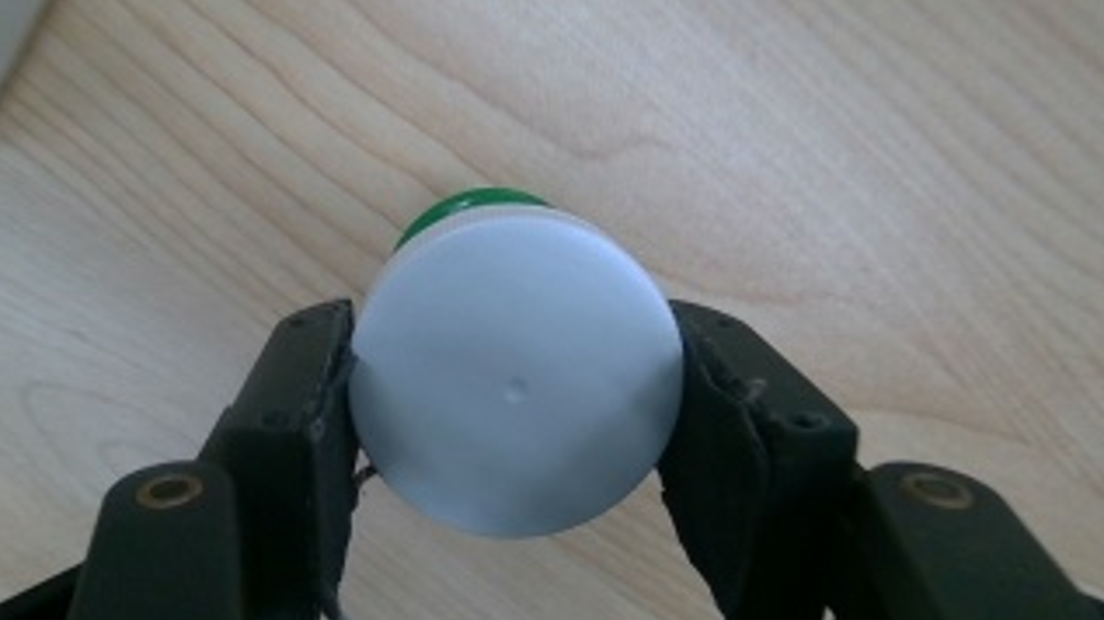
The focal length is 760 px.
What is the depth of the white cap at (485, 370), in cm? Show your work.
Physical size: about 3.8 cm
Opposite edges: (356, 370), (680, 370)
Apparent size = 680 - 356 = 324 px
Depth = focal length * physical size / apparent size = 760 * 3.8 / 324 = 8.9 cm
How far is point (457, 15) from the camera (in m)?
0.15
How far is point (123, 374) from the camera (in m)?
0.17
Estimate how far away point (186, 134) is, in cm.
15.5
